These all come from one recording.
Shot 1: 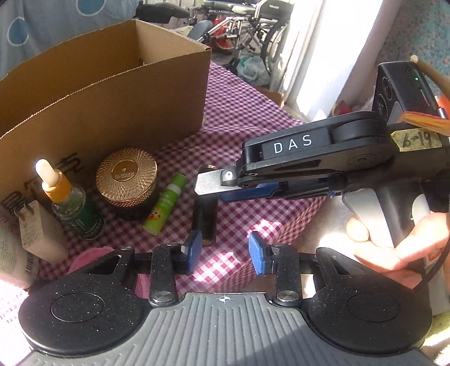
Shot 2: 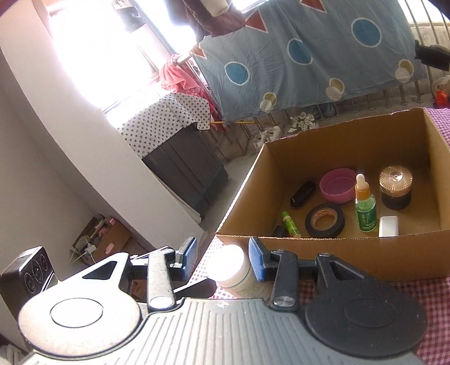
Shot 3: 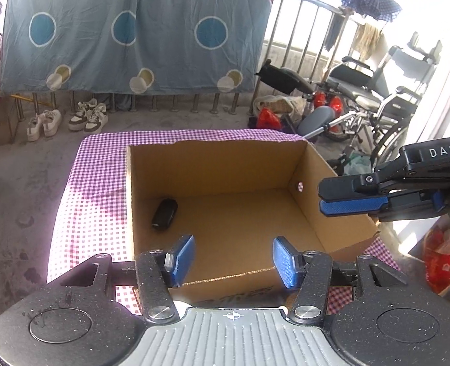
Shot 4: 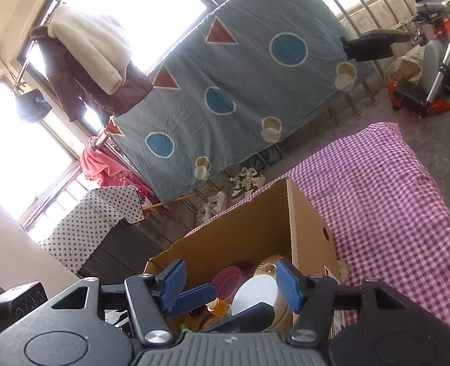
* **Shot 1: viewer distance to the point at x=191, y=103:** 0.212 m
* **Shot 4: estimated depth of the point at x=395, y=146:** 0.326 m
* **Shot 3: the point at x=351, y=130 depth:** 1.094 m
